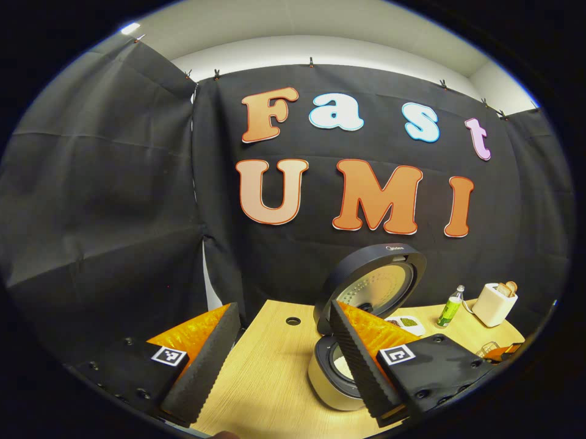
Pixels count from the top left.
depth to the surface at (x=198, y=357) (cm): 6
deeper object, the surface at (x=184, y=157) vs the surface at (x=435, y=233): surface at (x=184, y=157)
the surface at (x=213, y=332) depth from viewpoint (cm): 9
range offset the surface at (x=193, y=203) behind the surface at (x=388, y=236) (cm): 16
